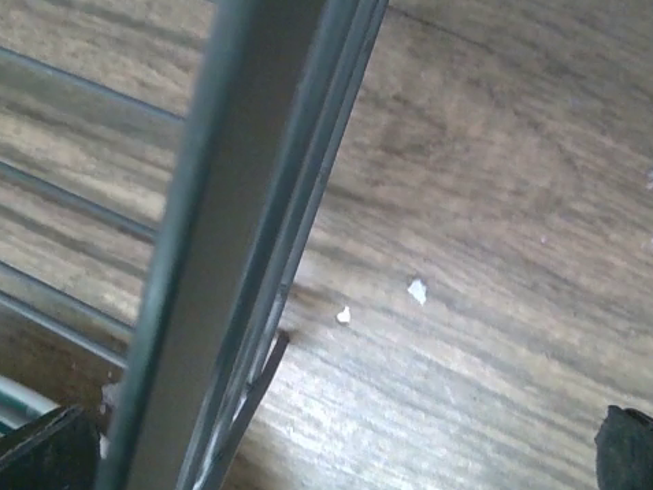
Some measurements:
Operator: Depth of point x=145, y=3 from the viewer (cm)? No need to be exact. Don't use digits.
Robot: fifteen centimetres
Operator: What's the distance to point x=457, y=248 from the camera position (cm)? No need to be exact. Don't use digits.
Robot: fourteen centimetres
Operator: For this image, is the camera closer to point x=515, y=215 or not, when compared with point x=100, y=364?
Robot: yes
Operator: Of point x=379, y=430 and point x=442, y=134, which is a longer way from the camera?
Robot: point x=379, y=430
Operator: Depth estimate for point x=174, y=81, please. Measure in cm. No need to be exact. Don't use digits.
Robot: sixteen centimetres
